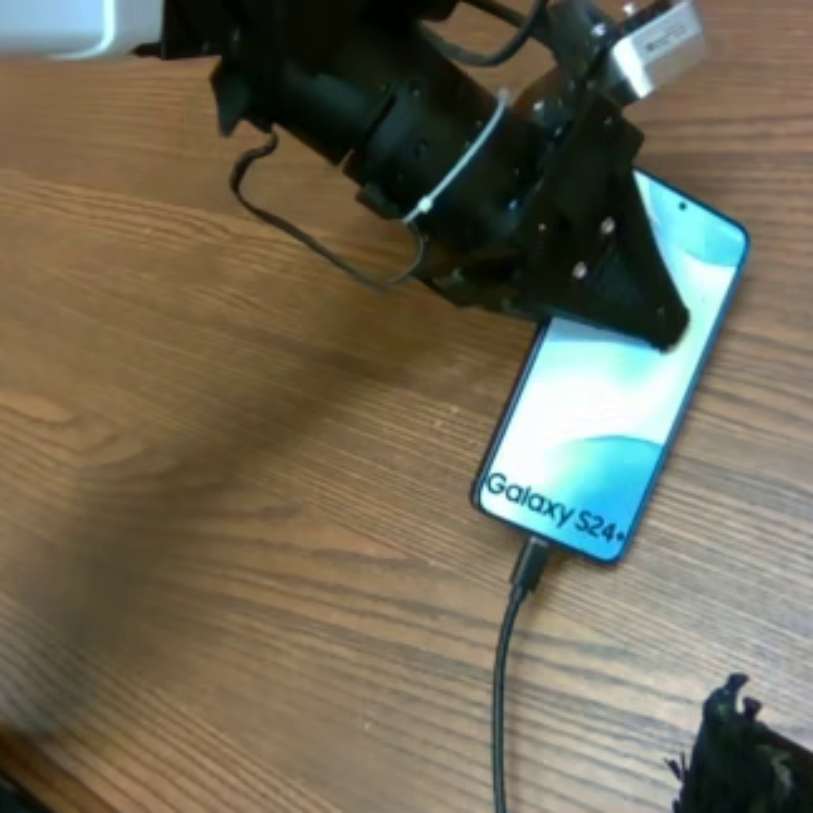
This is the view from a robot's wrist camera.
to reach the phone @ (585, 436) do the jaws go right? Reply YES or NO.
Answer: YES
Checking: how far is the phone from my camera right now?
Answer: 36.0 cm
